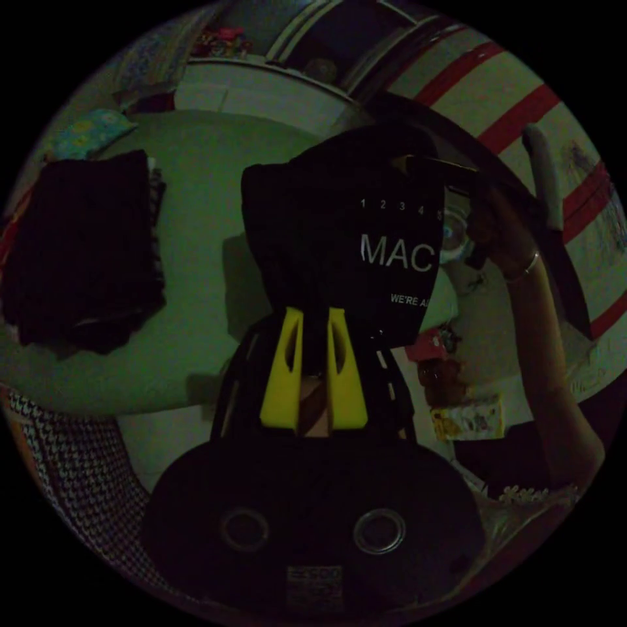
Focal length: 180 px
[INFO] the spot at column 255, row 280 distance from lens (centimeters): 42.5
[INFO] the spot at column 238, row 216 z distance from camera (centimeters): 43.8
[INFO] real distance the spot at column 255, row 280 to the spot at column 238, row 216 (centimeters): 20.5
